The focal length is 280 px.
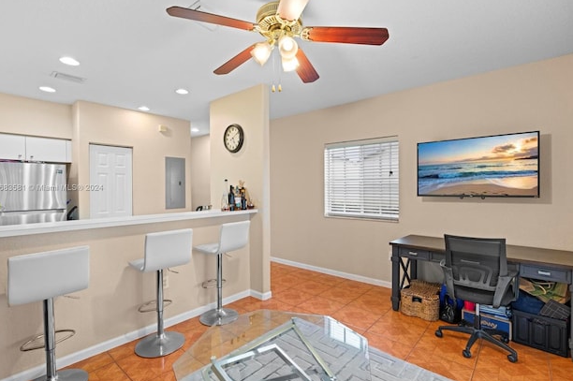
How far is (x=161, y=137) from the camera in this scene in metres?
5.12

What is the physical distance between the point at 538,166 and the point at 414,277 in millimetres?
1789

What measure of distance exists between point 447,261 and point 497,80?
210 centimetres

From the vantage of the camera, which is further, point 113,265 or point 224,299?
point 224,299

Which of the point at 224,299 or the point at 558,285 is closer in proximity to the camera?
the point at 558,285

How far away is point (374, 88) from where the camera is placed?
367 centimetres

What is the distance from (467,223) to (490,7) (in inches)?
88.0

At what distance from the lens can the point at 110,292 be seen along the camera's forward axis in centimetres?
254

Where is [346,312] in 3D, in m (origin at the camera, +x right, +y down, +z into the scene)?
(0.69, 1.39, 3.24)

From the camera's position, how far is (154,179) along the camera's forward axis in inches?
198

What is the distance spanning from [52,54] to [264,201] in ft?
8.63

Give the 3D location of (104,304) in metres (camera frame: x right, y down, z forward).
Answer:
(-1.62, 1.02, 2.50)

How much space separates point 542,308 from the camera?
256 cm

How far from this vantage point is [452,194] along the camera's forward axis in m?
3.36

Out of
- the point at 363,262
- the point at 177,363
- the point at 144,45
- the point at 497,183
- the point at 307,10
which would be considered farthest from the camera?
the point at 363,262

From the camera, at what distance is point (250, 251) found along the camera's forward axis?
3.79m

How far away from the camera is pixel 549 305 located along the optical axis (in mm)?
2532

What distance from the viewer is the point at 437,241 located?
129 inches

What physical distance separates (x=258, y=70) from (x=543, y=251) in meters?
3.42

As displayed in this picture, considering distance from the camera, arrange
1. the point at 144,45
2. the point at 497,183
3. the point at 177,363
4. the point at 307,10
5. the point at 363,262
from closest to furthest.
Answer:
the point at 177,363 → the point at 307,10 → the point at 144,45 → the point at 497,183 → the point at 363,262

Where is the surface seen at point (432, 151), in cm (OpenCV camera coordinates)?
(178, -48, 348)

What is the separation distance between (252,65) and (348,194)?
7.98ft

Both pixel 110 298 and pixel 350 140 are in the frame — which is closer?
pixel 110 298
